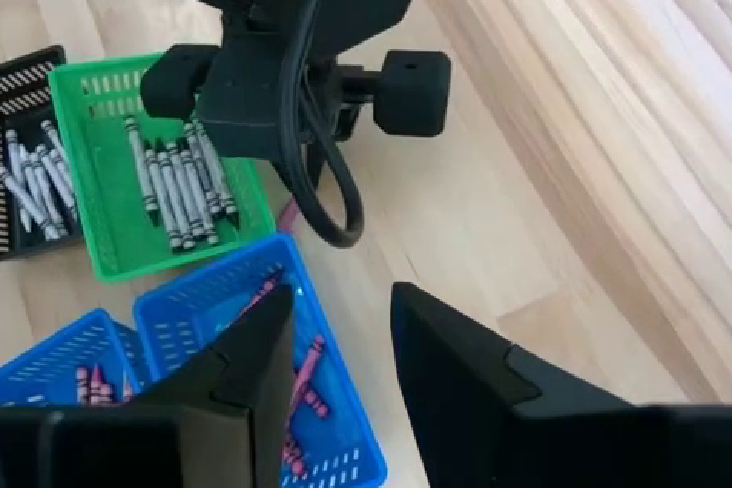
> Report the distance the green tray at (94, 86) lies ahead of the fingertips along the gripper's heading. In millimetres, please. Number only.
281
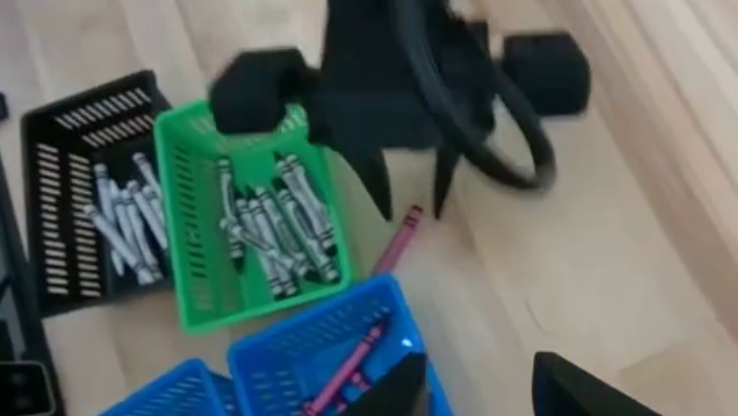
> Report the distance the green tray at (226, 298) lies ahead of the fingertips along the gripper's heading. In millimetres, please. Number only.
241
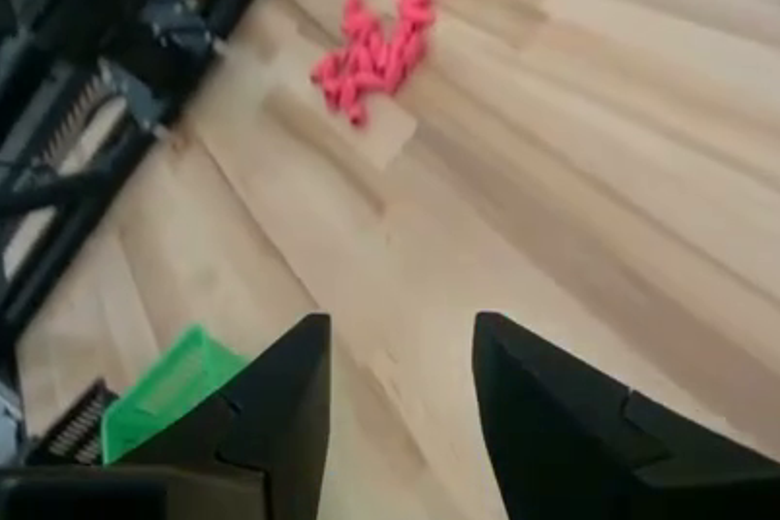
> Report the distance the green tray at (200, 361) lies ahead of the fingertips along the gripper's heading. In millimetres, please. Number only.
259
